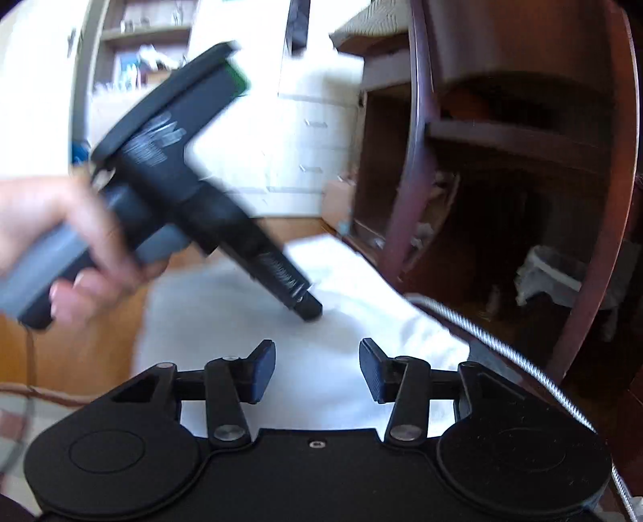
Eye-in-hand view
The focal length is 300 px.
The depth at pixel column 262, row 211 is 52 inches.
The camera is separated from pixel column 364, row 41 by 23 inches.
Relative to the camera, pixel column 446, row 381 sits at a depth of 3 inches.
Of pixel column 91, row 94 and pixel column 367, row 88, the one sitting further away is pixel column 91, row 94.
The distance between the lens and pixel column 330, row 104 is 47 inches.
Looking through the camera, pixel column 239, row 161 is about 47 inches away.
